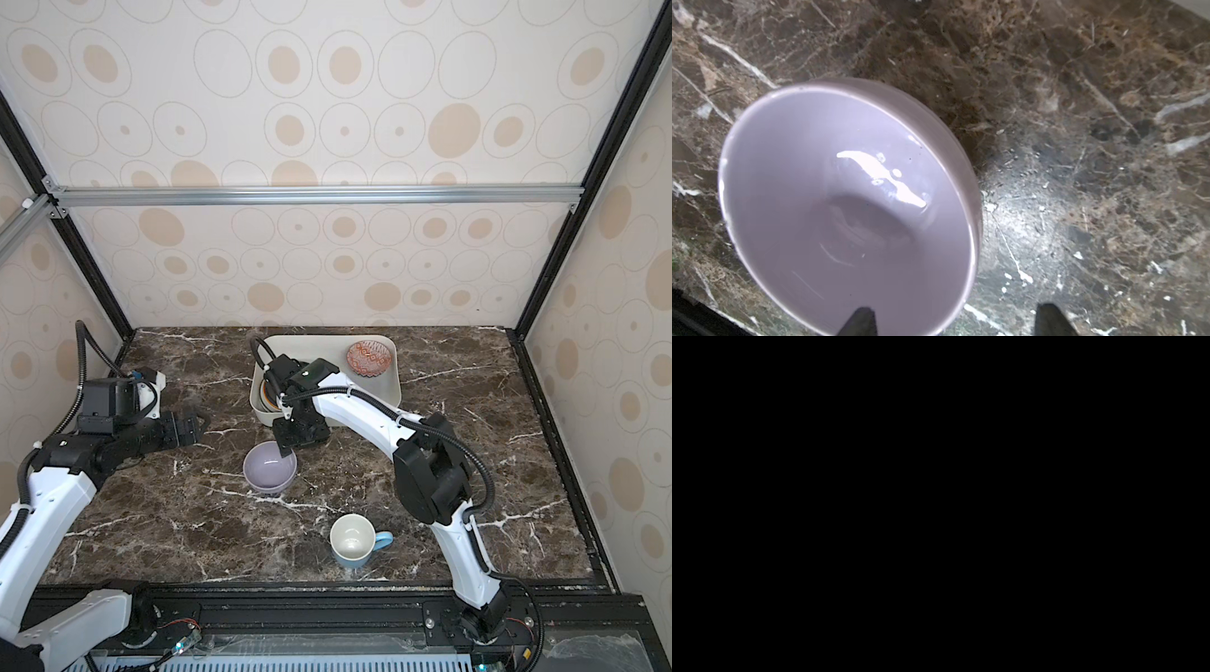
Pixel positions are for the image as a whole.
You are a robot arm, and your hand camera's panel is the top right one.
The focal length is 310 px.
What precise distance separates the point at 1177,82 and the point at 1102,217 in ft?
0.232

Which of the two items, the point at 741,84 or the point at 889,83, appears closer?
the point at 889,83

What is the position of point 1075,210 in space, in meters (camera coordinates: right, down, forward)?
(0.073, 0.021, 0.166)

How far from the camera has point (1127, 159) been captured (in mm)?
148

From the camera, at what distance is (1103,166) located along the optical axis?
0.501ft

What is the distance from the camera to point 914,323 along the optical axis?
14.5cm

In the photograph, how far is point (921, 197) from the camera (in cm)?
17.2

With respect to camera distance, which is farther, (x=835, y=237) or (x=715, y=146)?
(x=715, y=146)

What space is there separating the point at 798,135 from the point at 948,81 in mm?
76

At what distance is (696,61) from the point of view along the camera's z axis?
0.660ft

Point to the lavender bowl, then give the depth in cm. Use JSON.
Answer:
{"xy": [845, 207], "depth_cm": 18.2}

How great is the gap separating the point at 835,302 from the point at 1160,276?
17.1 centimetres

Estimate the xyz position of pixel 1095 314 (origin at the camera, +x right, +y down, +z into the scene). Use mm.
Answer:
(92, 81, 186)

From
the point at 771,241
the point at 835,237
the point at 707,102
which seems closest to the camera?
the point at 771,241

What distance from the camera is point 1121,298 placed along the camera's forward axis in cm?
17.7

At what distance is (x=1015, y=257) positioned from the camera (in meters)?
0.187

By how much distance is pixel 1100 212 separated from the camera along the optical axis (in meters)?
0.162

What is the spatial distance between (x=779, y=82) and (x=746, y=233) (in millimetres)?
86
